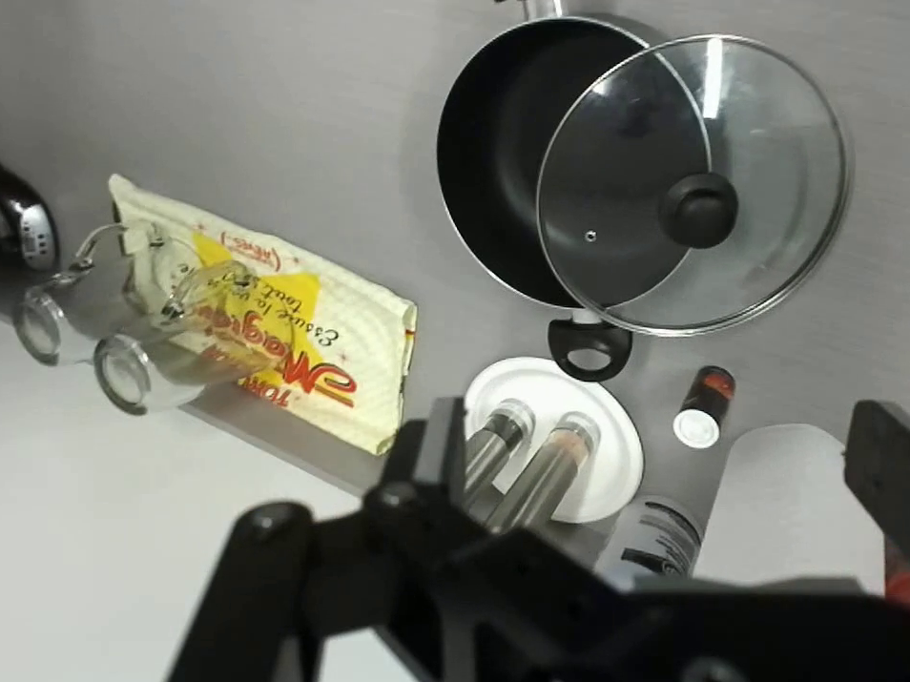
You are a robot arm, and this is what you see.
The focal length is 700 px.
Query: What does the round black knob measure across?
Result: 57 mm
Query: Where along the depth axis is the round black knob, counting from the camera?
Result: 514 mm
